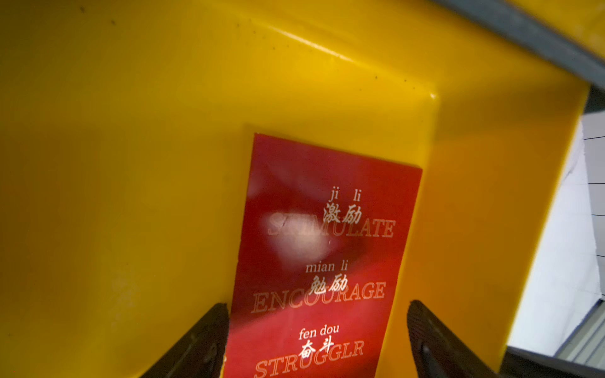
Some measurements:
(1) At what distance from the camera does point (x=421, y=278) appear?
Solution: 12.1 cm.
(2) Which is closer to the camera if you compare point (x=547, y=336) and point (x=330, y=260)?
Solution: Point (x=330, y=260).
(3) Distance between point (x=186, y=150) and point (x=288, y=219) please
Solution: 5.0 cm.
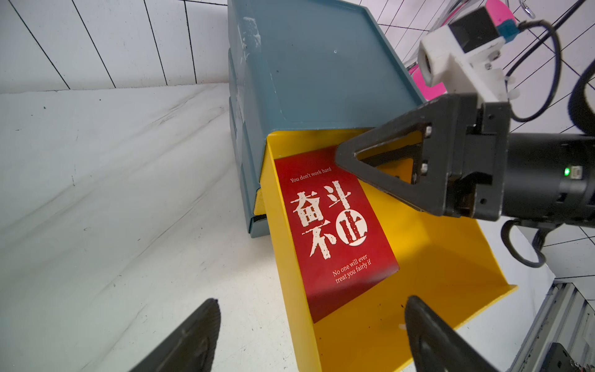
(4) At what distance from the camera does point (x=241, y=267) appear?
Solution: 29.8 cm.
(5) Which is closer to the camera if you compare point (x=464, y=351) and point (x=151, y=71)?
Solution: Point (x=464, y=351).
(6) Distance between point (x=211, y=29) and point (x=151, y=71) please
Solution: 12.8 cm.
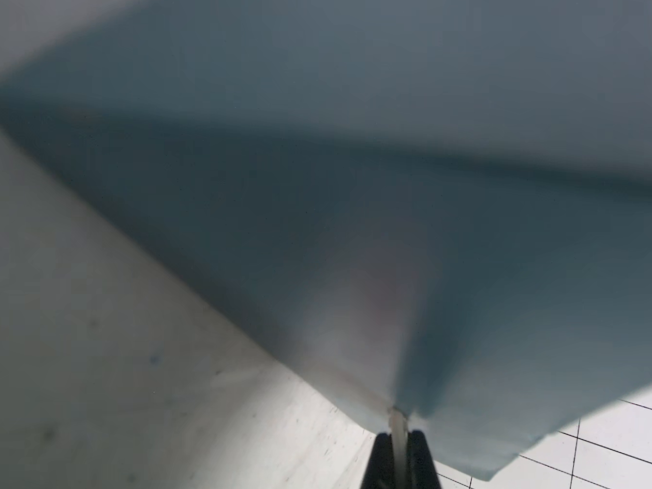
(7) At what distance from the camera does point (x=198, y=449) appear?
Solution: 7.2 cm.
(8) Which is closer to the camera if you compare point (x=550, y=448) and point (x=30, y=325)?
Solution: Point (x=30, y=325).
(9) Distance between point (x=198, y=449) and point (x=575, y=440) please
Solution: 69.9 cm.
